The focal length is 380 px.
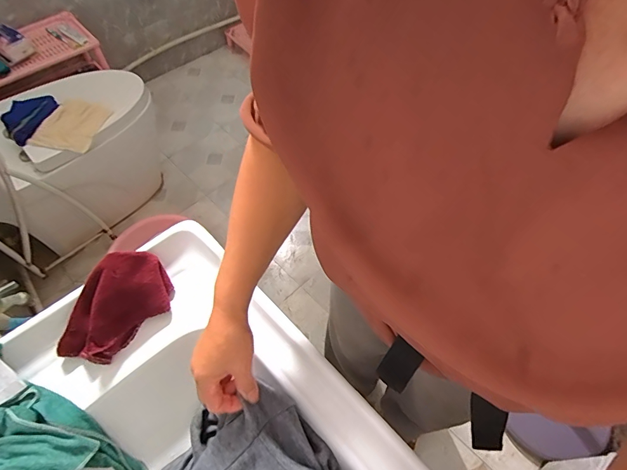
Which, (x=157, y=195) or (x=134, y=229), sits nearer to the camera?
(x=134, y=229)

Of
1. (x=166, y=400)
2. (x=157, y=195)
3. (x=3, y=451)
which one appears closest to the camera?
(x=3, y=451)

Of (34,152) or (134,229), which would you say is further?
(134,229)

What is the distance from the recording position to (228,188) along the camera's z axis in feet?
5.611

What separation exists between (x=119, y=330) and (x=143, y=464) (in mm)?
194

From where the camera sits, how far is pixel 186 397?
56.3cm

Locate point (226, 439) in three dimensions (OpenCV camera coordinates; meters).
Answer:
(-0.104, 0.243, 0.455)

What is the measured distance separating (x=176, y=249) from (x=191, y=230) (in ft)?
0.123

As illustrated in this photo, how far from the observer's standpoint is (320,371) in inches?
20.03

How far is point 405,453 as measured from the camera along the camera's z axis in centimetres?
45.3

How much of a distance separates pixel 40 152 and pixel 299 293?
935 mm

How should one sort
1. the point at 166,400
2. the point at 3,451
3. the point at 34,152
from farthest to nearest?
the point at 34,152 > the point at 166,400 > the point at 3,451

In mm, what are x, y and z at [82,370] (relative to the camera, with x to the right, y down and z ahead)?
(-311, 183, 515)

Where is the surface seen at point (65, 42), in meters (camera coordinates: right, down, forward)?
(-0.976, -0.759, 1.505)

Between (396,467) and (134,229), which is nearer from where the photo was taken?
(396,467)

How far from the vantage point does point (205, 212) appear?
1.639 metres

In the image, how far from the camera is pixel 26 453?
45.0 centimetres

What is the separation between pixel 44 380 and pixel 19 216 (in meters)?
0.973

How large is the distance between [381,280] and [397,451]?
319mm

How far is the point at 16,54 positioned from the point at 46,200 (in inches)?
26.05

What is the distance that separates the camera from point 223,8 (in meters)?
2.052

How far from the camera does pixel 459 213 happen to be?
0.214 m

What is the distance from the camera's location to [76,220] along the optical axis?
1408mm
